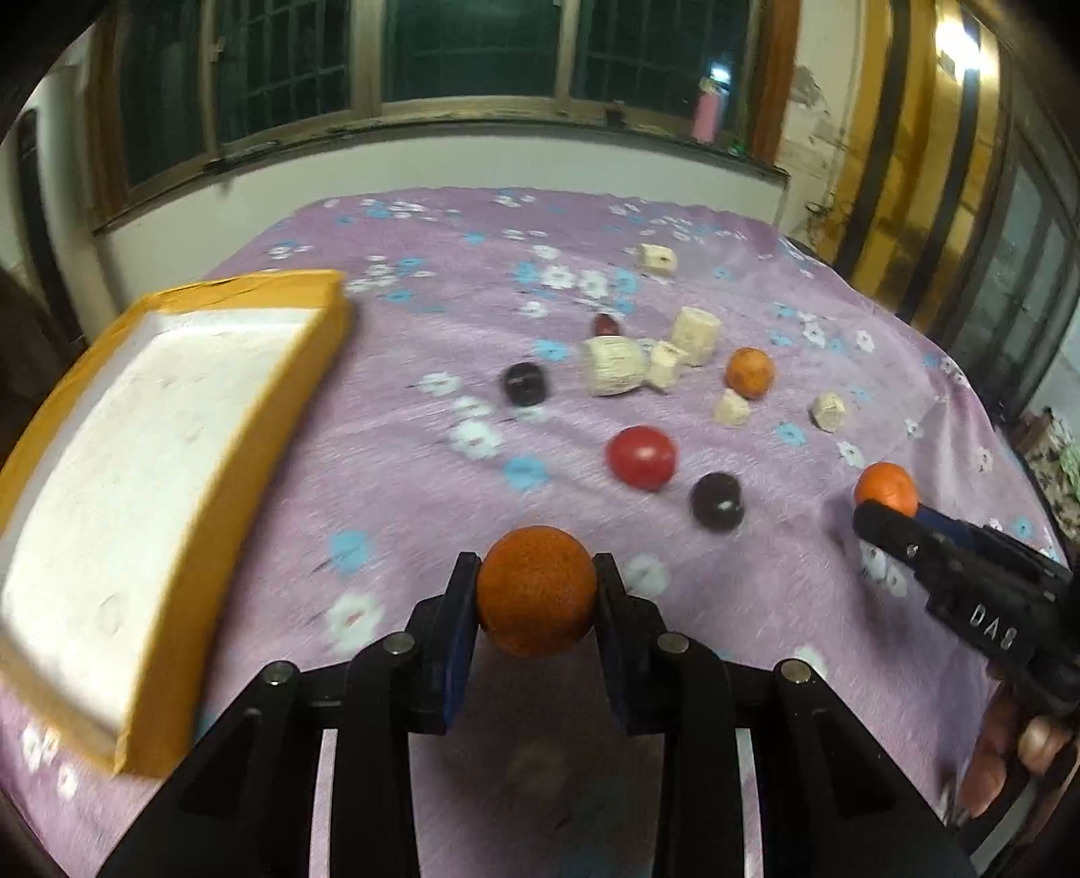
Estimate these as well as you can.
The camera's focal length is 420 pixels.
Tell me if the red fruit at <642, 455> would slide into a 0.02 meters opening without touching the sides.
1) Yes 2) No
2

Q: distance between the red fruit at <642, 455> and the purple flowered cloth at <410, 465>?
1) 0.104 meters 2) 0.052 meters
1

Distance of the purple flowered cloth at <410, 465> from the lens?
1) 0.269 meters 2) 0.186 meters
2

